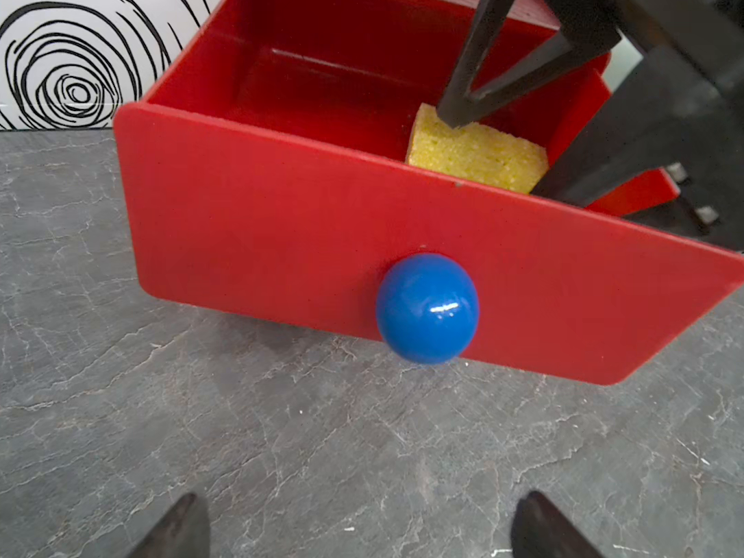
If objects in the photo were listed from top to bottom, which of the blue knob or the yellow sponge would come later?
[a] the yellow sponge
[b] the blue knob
b

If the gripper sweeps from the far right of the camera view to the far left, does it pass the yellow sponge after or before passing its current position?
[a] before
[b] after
a

